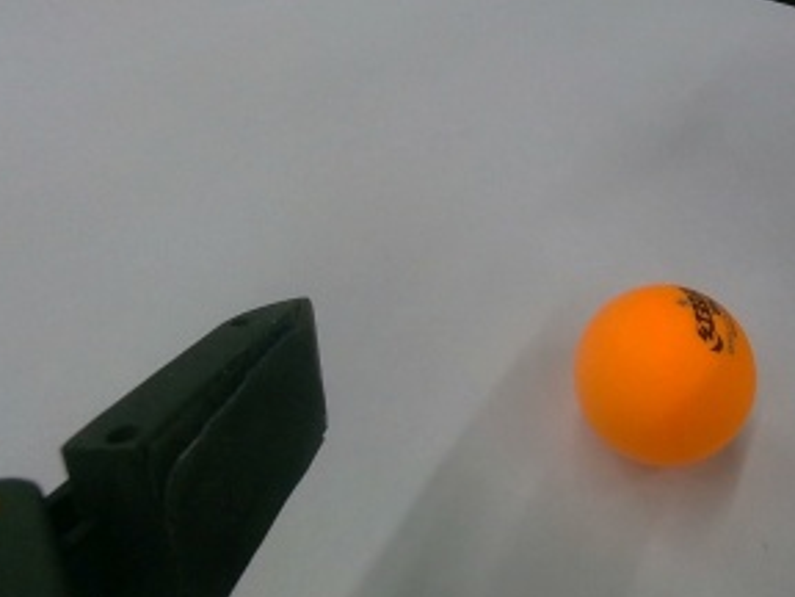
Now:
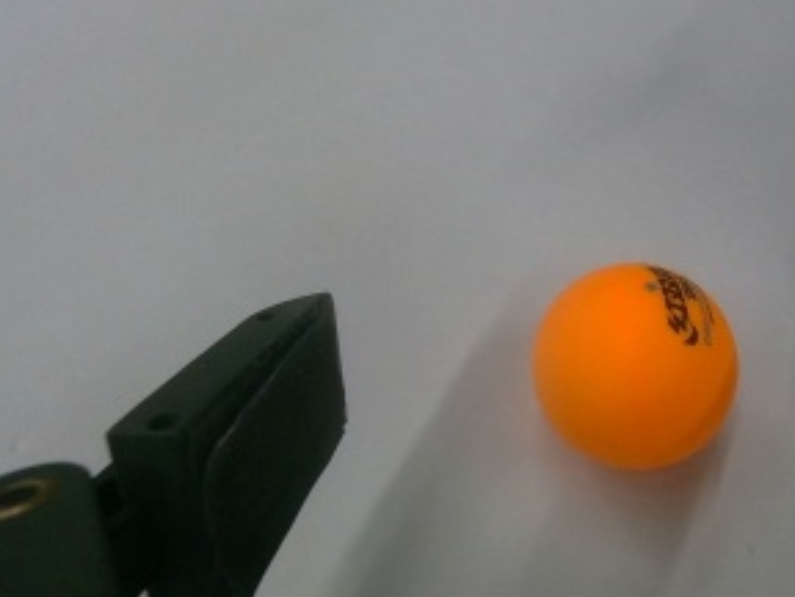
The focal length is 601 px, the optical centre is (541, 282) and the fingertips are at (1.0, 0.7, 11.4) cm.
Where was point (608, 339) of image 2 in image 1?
[645, 344]
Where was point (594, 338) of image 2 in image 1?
[633, 343]
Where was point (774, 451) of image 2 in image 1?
[788, 460]
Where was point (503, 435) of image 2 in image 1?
[540, 436]
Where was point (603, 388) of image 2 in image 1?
[639, 386]
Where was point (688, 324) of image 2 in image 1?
[715, 335]
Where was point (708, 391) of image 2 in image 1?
[731, 393]
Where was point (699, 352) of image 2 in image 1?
[724, 358]
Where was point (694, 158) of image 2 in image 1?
[714, 202]
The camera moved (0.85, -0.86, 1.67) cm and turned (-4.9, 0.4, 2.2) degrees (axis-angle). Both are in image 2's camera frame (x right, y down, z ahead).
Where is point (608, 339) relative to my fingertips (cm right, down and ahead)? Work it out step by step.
Same point in image 1: (645, 344)
Lens distortion: small
With the camera's turn undone = (645, 344) rotated by (4.9, -0.4, -2.2) degrees = (641, 288)
Parallax in y = 288 − 339 = -51 px
Pixels from centre = 288 − 282 = 6 px
Depth = (focal length × move down − pixels from centre × move ahead) ÷ parallax = (601 × (-0.86) − 6 × 1.67) ÷ (-51) = (-516.86 − 10.02) ÷ (-51) = -526.88 ÷ (-51) = 10.3 cm
Right of the camera = (x − centre x) × depth ÷ focal length = (608 − 541) × 10.3 ÷ 601 = 1.1 cm
Down from the camera = (y − centre y) × depth ÷ focal length = (339 − 282) × 10.3 ÷ 601 = 1.0 cm
From the fingertips = (right, down, depth) − fingertips = (1.1, 1.0, 10.3) − (1.0, 0.7, 11.4) = (0.1, 0.3, -1.1) cm
Between the fingers? yes
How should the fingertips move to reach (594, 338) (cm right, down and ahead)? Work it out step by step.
Same point in image 1: (633, 343)
Lens distortion: small
With the camera's turn undone = (633, 343) rotated by (4.9, -0.4, -2.2) degrees = (630, 288)
Parallax in y = 288 − 338 = -50 px
Pixels from centre = 288 − 282 = 6 px
Depth = (focal length × move down − pixels from centre × move ahead) ÷ parallax = (601 × (-0.86) − 6 × 1.67) ÷ (-50) = (-516.86 − 10.02) ÷ (-50) = -526.88 ÷ (-50) = 10.5 cm
Right of the camera = (x − centre x) × depth ÷ focal length = (594 − 541) × 10.5 ÷ 601 = 0.9 cm
Down from the camera = (y − centre y) × depth ÷ focal length = (338 − 282) × 10.5 ÷ 601 = 1.0 cm
From the fingertips = (right, down, depth) − fingertips = (0.9, 1.0, 10.5) − (1.0, 0.7, 11.4) = (-0.1, 0.3, -0.9) cm
Between the fingers? yes
